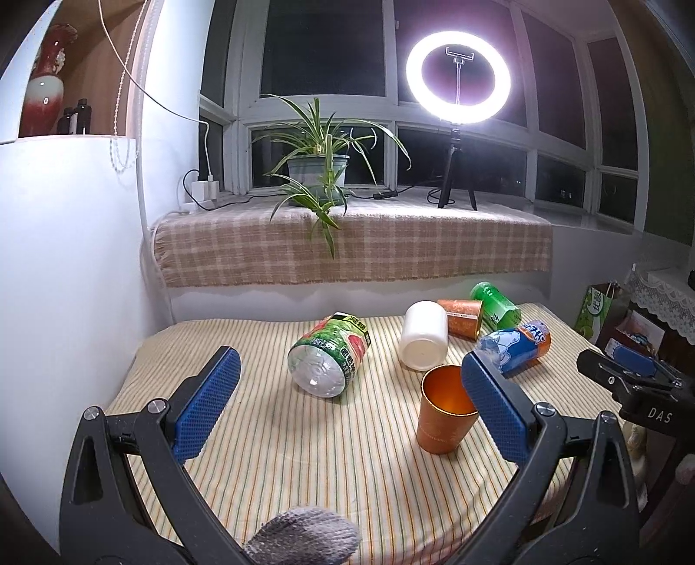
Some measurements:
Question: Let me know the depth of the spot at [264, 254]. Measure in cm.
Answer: I'd estimate 48.1 centimetres.

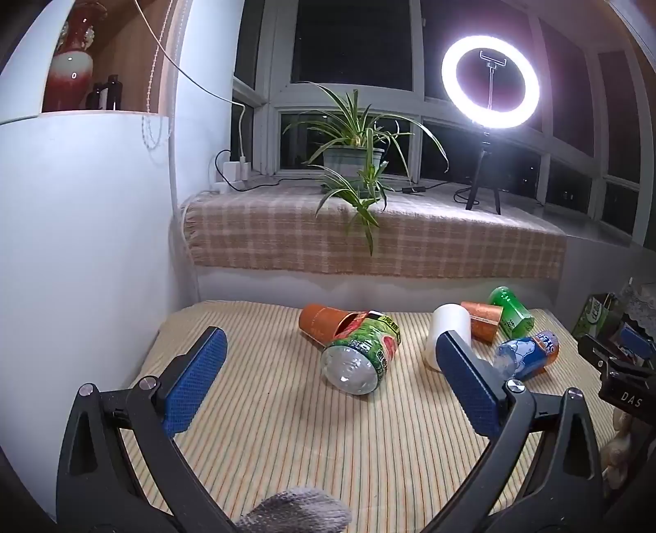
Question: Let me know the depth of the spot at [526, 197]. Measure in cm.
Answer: I'd estimate 111.6 centimetres.

